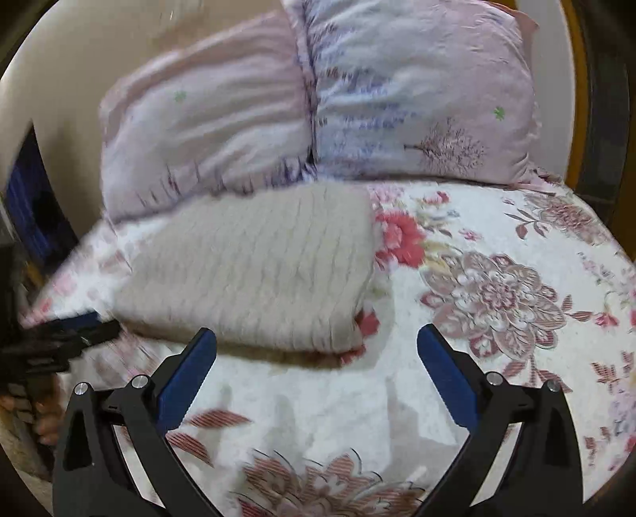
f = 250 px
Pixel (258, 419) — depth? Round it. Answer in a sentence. In camera coordinates, pixel (258, 419) has a depth of 12 cm.
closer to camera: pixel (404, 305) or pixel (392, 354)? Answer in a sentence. Of pixel (404, 305) and pixel (392, 354), nearest the camera position is pixel (392, 354).
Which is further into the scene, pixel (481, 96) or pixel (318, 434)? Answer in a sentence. Between pixel (481, 96) and pixel (318, 434), the object deeper in the scene is pixel (481, 96).
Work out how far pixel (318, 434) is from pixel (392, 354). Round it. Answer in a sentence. The 3D distance between pixel (318, 434) and pixel (392, 354) comes to 7 cm.
